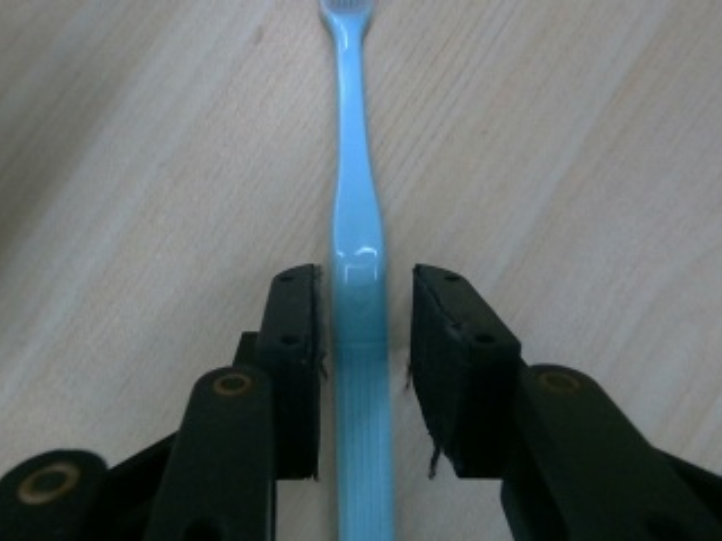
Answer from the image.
<question>From this vantage point, how far off is the point at (429, 364) in meters?</question>
<answer>0.085 m</answer>
<question>whether the point at (707, 476) is farther from the viewer than the point at (687, 206)
(Y/N)</question>
<answer>N</answer>
<question>How far into the scene is the point at (499, 309), counting from the camera in meters?</question>
<answer>0.118 m</answer>
<question>Say how far the point at (429, 364) is from the point at (499, 309). I need it in meters.</question>
<answer>0.039 m</answer>
